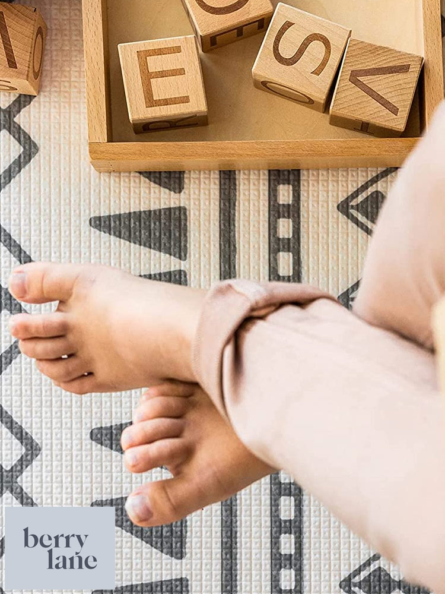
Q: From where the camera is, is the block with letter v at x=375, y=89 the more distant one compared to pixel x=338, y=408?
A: yes
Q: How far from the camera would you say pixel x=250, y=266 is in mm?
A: approximately 552 mm
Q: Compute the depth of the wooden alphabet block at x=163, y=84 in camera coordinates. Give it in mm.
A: approximately 504 mm
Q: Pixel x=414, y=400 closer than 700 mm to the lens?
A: yes
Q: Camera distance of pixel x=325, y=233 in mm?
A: approximately 552 mm
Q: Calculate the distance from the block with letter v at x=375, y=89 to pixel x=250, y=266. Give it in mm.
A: approximately 113 mm
